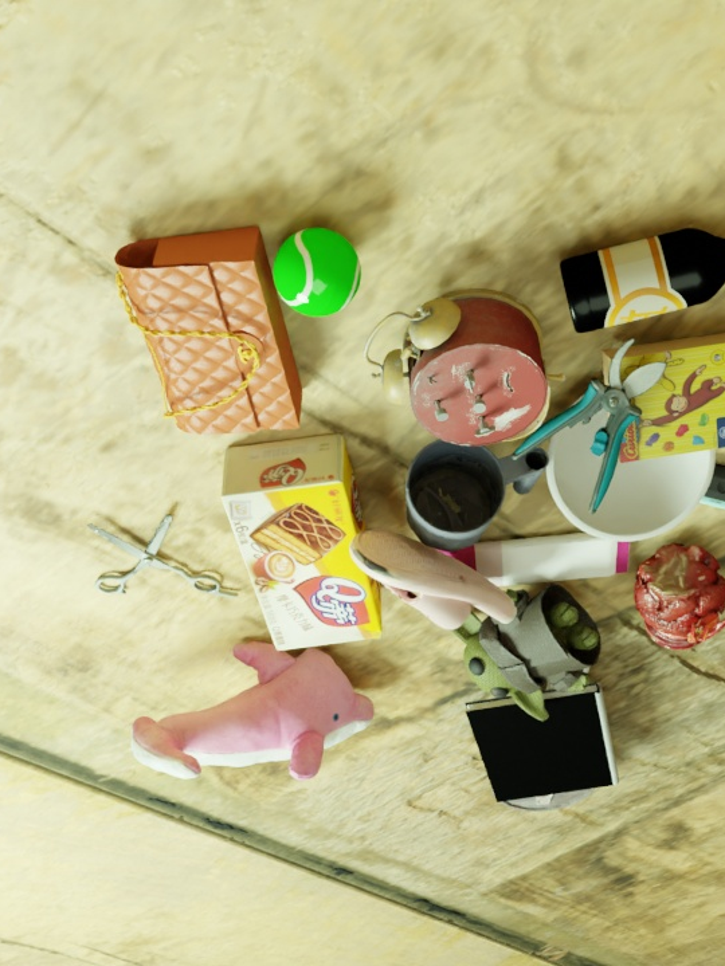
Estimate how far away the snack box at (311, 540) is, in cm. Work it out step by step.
Edge pixels: (277, 439), (323, 646)
Real size across the line of sight ≈ 19.8 cm
Apparent size = √((323 - 277)² + (646 - 439)²) = 212 px
Focal length ≈ 1230 px
Depth = focal length × real size / apparent size = 1230 × 19.8 / 212 = 114.9 cm
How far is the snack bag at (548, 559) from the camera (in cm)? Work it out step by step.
Edge pixels: (460, 560), (630, 544)
Real size across the line of sight ≈ 17.0 cm
Apparent size = √((630 - 460)² + (560 - 544)²) = 171 px
Depth = focal length × real size / apparent size = 1230 × 17.0 / 171 = 122.3 cm
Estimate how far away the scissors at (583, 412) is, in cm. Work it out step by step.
Edge pixels: (631, 339), (591, 511)
Real size across the line of sight ≈ 14.5 cm
Apparent size = √((631 - 591)² + (511 - 339)²) = 177 px
Depth = focal length × real size / apparent size = 1230 × 14.5 / 177 = 100.8 cm
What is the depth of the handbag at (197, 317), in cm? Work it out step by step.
Edge pixels: (185, 234), (236, 433)
Real size across the line of sight ≈ 16.2 cm
Apparent size = √((236 - 185)² + (433 - 234)²) = 205 px
Depth = focal length × real size / apparent size = 1230 × 16.2 / 205 = 97.2 cm
